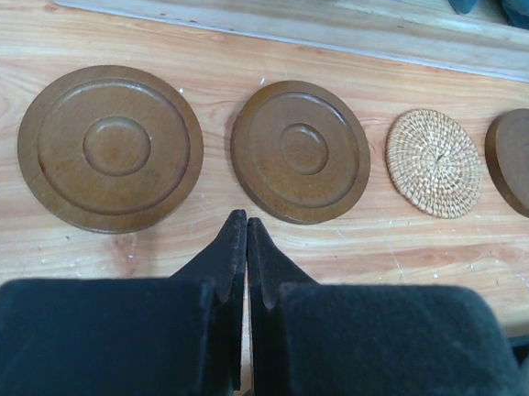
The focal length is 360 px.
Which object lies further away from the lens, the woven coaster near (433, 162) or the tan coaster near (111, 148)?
woven coaster
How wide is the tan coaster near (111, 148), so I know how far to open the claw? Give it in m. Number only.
0.108
